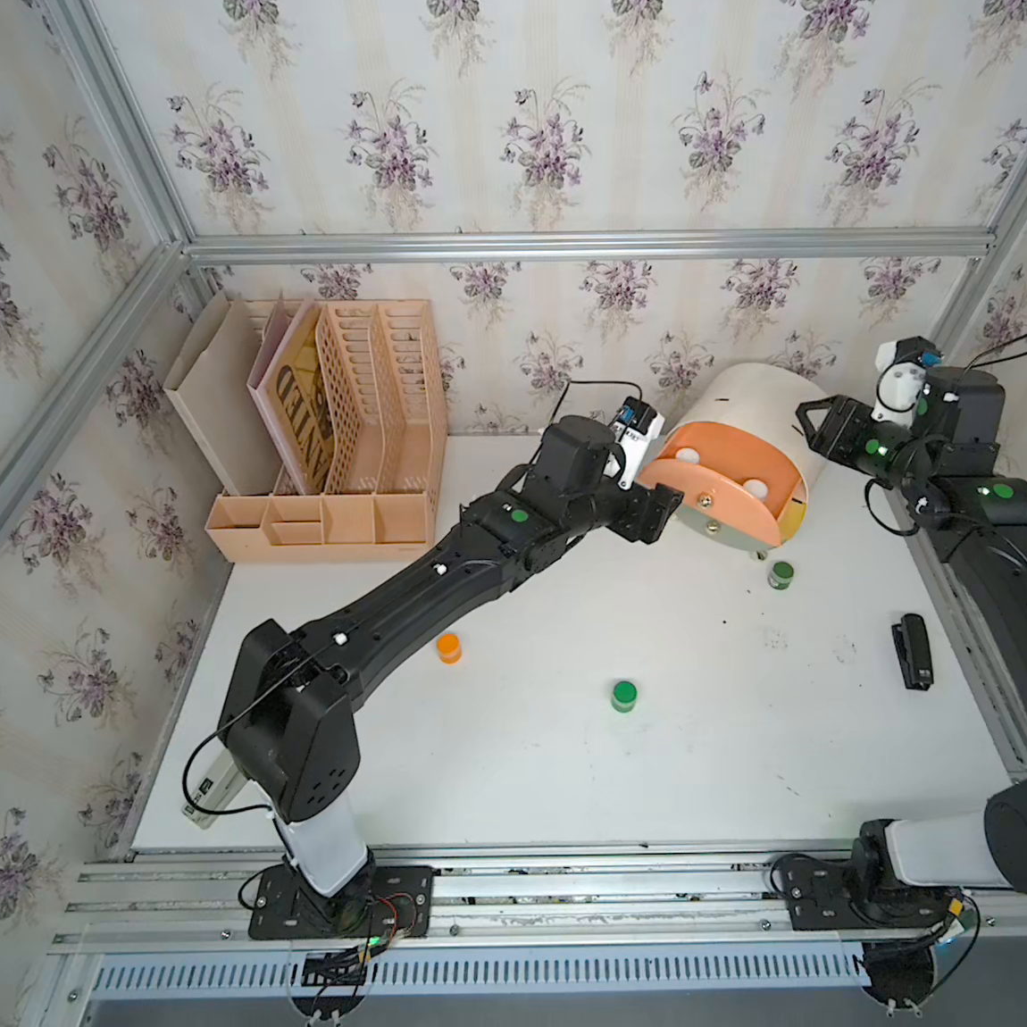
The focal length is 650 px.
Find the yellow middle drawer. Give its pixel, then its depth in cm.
(795, 514), 91.7 cm
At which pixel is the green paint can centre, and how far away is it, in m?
(625, 692), 0.876 m
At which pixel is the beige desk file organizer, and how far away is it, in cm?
(360, 420), 121.7 cm
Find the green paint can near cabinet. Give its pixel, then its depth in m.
(779, 579), 1.001 m
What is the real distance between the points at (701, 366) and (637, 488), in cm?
55.4
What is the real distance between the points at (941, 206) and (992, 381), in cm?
53.5
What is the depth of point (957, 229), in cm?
97.9
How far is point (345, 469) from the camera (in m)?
1.13
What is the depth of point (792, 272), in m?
1.04
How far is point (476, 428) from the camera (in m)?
1.26
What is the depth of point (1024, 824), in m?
0.44
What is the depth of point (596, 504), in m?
0.67
